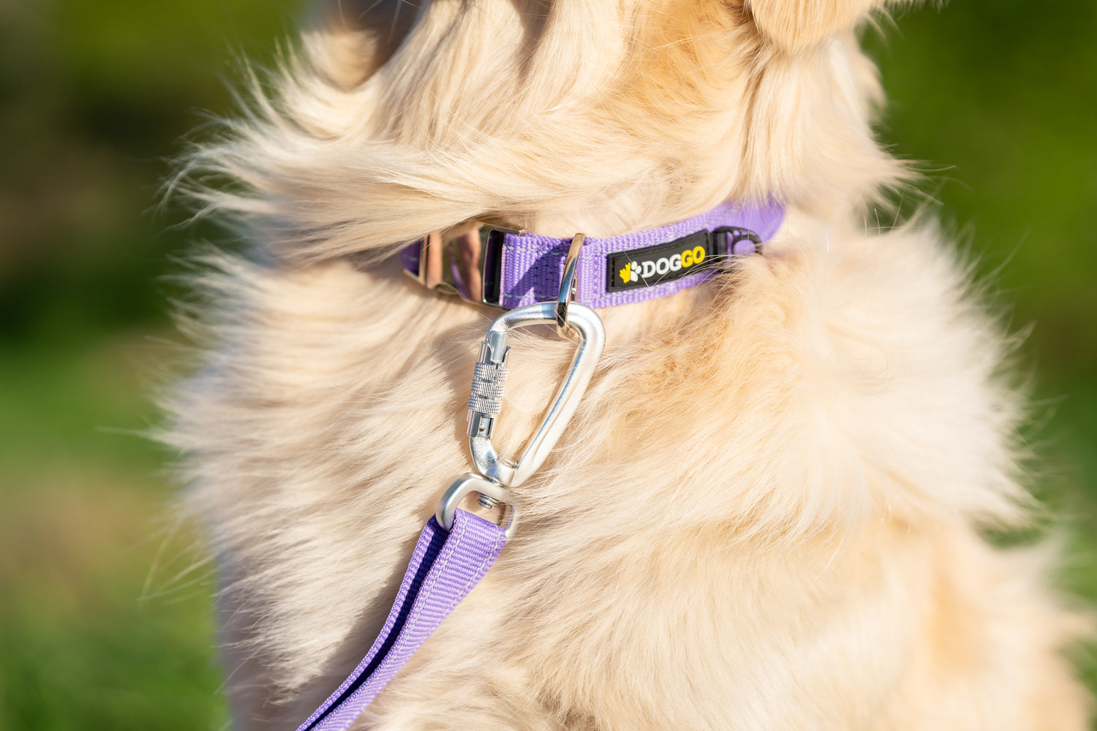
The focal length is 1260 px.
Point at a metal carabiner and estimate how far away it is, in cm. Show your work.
Position in the image: (497, 379)
Opposite edges: (484, 476), (572, 302)
Apparent size = √((572 - 484)² + (476 - 302)²) = 195 px
True size ≈ 6.8 cm
Distance = focal length × true size / apparent size = 1260 × 6.8 / 195 = 43.9 cm
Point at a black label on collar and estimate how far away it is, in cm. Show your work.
Position in the image: (660, 262)
Opposite edges: (605, 278), (712, 249)
Apparent size = √((712 - 605)² + (278 - 249)²) = 111 px
True size ≈ 4.1 cm
Distance = focal length × true size / apparent size = 1260 × 4.1 / 111 = 46.5 cm
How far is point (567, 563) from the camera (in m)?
0.450
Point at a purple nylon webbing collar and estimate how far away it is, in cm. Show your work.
Position in the image: (608, 259)
Opposite edges: (414, 275), (779, 226)
Apparent size = √((779 - 414)² + (275 - 226)²) = 368 px
True size ≈ 13.7 cm
Distance = focal length × true size / apparent size = 1260 × 13.7 / 368 = 46.9 cm
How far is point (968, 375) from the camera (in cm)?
53.0
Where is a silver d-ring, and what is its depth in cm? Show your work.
Position in the image: (567, 285)
Opposite edges: (559, 335), (577, 234)
Apparent size = √((577 - 559)² + (335 - 234)²) = 103 px
True size ≈ 3.6 cm
Distance = focal length × true size / apparent size = 1260 × 3.6 / 103 = 44.0 cm
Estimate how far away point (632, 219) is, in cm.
48.6
